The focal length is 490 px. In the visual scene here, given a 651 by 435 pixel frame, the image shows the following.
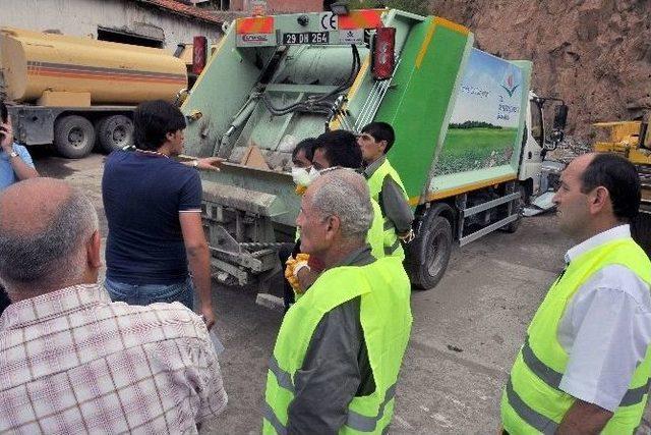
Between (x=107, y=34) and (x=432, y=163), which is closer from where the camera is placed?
(x=432, y=163)

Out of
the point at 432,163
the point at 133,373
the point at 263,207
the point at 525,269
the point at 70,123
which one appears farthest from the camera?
the point at 70,123

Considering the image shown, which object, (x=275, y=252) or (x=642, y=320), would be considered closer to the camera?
(x=642, y=320)

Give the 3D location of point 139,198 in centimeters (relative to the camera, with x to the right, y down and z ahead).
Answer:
(-82, -9, 217)

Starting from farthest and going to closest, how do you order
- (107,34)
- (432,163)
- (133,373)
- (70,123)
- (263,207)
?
(107,34), (70,123), (432,163), (263,207), (133,373)

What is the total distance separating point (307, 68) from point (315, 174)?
2134mm

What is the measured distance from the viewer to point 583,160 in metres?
1.60

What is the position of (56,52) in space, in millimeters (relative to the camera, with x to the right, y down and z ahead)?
(-5083, -3113, 9305)

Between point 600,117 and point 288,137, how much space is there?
1350 centimetres

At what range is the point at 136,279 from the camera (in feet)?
7.51

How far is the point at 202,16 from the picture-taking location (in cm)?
1588

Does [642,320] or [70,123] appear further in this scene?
[70,123]

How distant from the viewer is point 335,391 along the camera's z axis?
1.26 meters

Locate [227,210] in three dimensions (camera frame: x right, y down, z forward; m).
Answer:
(-0.75, -0.05, 3.78)

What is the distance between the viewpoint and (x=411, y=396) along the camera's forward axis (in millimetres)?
3107

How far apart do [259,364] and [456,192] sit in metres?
2.52

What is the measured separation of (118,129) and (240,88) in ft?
24.1

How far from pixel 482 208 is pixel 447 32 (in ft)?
6.65

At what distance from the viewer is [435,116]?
4.18m

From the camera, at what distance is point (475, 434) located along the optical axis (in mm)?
2789

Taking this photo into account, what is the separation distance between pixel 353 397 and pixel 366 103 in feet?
9.25

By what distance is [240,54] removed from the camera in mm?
4641

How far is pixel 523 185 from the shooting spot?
7039 millimetres
